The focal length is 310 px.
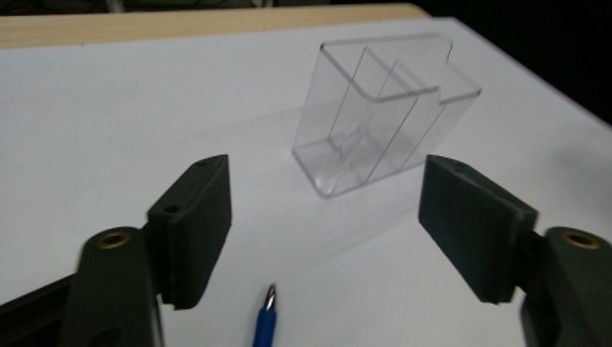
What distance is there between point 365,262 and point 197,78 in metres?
0.237

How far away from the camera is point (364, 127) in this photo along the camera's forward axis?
19.5cm

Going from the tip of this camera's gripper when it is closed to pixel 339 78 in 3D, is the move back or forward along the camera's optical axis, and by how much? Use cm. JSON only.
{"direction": "forward", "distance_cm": 8.2}

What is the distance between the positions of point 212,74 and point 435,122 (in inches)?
8.70

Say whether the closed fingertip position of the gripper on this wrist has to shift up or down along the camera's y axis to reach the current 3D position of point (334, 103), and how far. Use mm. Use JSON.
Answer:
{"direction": "up", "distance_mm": 54}

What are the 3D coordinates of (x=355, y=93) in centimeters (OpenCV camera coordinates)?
(2.9, -4.8, 18.6)

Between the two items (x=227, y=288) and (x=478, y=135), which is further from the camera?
(x=478, y=135)

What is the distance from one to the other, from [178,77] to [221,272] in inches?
8.08

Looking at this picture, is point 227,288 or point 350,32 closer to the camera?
point 227,288

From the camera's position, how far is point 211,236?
0.283 feet

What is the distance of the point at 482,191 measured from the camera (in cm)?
7.9

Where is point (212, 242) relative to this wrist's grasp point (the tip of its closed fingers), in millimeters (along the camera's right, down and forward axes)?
(-36, 12, -26)

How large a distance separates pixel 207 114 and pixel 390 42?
16.8 cm

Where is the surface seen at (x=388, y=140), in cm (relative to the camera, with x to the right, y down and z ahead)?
(6.1, -2.4, 22.9)

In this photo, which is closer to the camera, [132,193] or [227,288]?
[227,288]

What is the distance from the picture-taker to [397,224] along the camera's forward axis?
255mm

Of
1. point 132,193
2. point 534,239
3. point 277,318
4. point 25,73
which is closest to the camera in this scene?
point 534,239

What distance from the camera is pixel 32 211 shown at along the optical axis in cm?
19.7

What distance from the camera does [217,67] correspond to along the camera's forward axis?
1.090 feet

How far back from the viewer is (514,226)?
0.070 meters

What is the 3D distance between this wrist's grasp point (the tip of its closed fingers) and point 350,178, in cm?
13.7

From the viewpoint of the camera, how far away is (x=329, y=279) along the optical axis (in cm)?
21.3

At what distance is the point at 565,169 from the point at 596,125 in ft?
0.539

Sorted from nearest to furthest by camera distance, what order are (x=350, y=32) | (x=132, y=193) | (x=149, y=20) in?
1. (x=132, y=193)
2. (x=149, y=20)
3. (x=350, y=32)

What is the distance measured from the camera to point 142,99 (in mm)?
280

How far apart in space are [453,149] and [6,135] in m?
0.392

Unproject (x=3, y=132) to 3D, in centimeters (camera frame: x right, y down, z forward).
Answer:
(-22.2, -3.0, 22.8)
